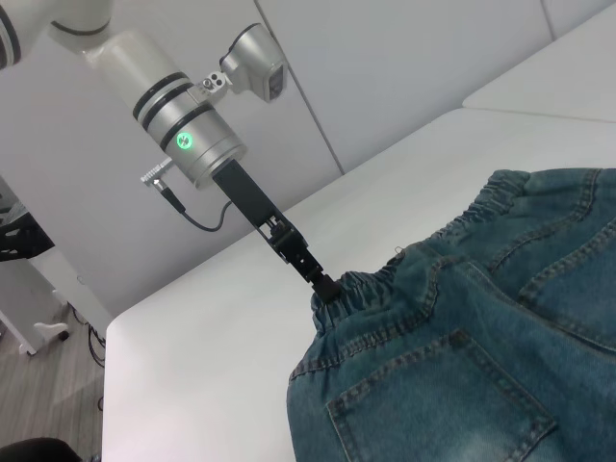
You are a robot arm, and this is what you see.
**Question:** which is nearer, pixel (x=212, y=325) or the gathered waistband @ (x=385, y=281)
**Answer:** the gathered waistband @ (x=385, y=281)

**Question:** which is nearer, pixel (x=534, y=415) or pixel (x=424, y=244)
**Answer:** pixel (x=534, y=415)

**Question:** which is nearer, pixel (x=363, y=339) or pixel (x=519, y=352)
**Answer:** pixel (x=519, y=352)

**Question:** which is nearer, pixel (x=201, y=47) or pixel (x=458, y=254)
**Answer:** pixel (x=458, y=254)

